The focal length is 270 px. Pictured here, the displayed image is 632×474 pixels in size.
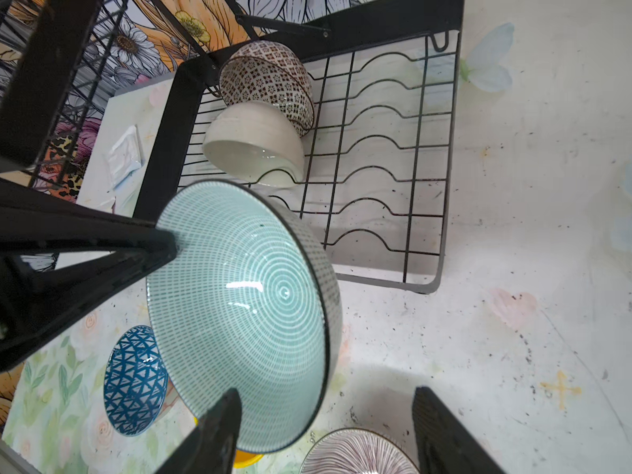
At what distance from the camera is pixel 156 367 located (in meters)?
0.373

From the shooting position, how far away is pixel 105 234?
4.76 inches

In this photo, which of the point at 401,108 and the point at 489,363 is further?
the point at 401,108

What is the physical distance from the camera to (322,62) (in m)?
0.371

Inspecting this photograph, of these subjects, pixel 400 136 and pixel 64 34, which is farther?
pixel 400 136

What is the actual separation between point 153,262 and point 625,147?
0.374m

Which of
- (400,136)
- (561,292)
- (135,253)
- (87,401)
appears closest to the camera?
(135,253)

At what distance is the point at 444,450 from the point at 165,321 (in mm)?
145

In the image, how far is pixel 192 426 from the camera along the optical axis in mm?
341

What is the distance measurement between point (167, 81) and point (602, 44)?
2.245 feet

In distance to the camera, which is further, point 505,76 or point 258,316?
point 505,76

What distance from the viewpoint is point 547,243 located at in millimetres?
229

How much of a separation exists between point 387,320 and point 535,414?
136 mm

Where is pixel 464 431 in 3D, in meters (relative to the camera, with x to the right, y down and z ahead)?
(0.040, 0.049, 0.067)

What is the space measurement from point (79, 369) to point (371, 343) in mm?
521

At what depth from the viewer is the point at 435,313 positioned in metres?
0.253

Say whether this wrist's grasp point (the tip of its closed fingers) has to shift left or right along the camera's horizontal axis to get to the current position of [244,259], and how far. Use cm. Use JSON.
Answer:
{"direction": "left", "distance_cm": 4.5}

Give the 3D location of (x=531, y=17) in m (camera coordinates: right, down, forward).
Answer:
(0.234, -0.222, 0.290)

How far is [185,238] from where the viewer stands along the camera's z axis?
14.5cm

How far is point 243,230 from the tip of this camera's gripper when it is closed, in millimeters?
89

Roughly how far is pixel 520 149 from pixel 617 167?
7.4 cm

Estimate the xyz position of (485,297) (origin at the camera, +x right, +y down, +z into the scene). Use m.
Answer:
(0.159, 0.054, 0.238)

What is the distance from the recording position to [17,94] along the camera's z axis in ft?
0.453

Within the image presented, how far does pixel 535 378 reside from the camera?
208 mm

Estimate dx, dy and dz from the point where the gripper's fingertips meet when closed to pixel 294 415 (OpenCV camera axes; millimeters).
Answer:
(-13, 18, 22)

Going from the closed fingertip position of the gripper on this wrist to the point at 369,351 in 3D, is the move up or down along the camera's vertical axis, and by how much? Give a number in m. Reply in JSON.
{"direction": "down", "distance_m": 0.057}

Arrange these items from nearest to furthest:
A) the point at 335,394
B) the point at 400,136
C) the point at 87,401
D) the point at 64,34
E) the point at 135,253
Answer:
1. the point at 135,253
2. the point at 64,34
3. the point at 335,394
4. the point at 400,136
5. the point at 87,401
